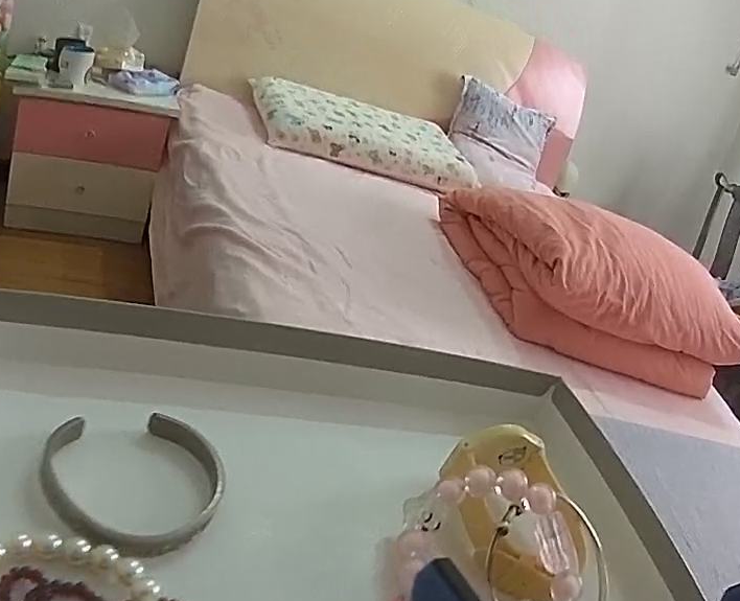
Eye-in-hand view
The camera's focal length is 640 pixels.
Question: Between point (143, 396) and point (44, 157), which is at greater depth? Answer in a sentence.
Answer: In this photo, of point (143, 396) and point (44, 157), the more distant one is point (44, 157).

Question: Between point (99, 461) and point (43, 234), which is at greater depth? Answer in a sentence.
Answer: In this photo, of point (99, 461) and point (43, 234), the more distant one is point (43, 234).

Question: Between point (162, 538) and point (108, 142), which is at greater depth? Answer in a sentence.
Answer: In this photo, of point (162, 538) and point (108, 142), the more distant one is point (108, 142).

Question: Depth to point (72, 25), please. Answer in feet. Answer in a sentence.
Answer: Along the camera's viewing axis, point (72, 25) is 5.8 ft out.

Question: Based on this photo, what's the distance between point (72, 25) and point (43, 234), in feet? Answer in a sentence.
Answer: distance from point (72, 25) to point (43, 234) is roughly 2.3 ft

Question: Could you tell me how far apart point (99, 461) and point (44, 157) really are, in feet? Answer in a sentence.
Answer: As the crow flies, point (99, 461) to point (44, 157) is 5.5 ft.

